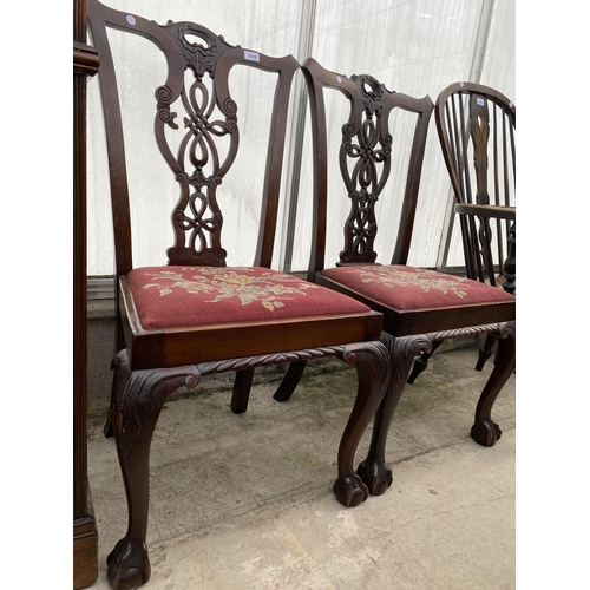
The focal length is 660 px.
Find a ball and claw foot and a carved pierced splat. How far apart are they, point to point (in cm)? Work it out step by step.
Ball and claw foot: at (375, 476), depth ≈ 143.9 cm
Carved pierced splat: at (196, 143), depth ≈ 147.7 cm
Gap in the image plane ≈ 84.1 cm
Depth gap = 147.7 − 143.9 = 3.8 cm
Total distance = √(gap in the image plane² + depth gap²) = √(84.1² + 3.8²) = 84.2 cm
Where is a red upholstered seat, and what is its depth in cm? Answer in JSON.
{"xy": [229, 296], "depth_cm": 121.7}
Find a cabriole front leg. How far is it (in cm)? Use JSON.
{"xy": [360, 415], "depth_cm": 136.7}
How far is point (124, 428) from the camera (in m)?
1.119
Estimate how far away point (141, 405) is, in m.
1.109
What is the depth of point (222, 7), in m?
1.657
